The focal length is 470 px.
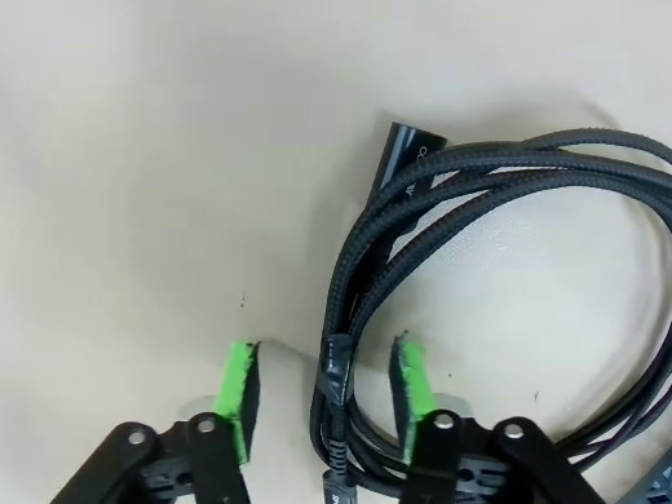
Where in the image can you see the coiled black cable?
[526,269]

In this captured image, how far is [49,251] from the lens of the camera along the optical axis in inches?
5.79

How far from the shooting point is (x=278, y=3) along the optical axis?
0.122 meters

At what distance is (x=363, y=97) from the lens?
134 millimetres

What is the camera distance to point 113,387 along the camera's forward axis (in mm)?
169

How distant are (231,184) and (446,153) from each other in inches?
2.59

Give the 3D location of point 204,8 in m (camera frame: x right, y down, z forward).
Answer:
(-0.039, -0.072, 0.121)

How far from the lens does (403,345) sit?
150mm

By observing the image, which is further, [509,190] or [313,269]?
[313,269]

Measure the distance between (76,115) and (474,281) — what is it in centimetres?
14.6

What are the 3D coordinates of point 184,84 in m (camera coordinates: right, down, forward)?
(-0.046, -0.050, 0.130)

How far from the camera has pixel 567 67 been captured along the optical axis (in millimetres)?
132

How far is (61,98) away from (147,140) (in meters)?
0.035

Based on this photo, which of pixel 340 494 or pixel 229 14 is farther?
pixel 340 494

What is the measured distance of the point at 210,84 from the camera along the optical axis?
0.130 m

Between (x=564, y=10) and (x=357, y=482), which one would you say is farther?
(x=357, y=482)

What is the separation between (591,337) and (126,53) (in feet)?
0.660

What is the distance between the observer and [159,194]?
14.2 centimetres
